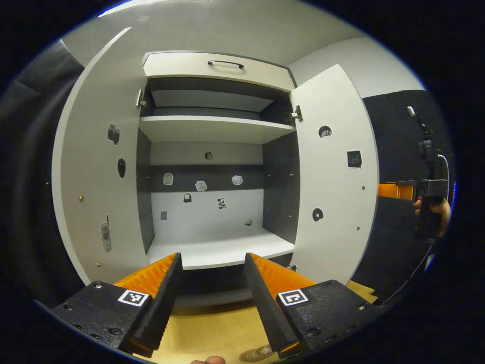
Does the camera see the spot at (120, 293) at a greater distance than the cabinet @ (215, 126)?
No
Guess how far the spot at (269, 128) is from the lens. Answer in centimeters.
Approx. 47.3 centimeters
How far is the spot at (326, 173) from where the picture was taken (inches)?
Approx. 14.4 inches
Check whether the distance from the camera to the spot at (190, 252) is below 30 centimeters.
No
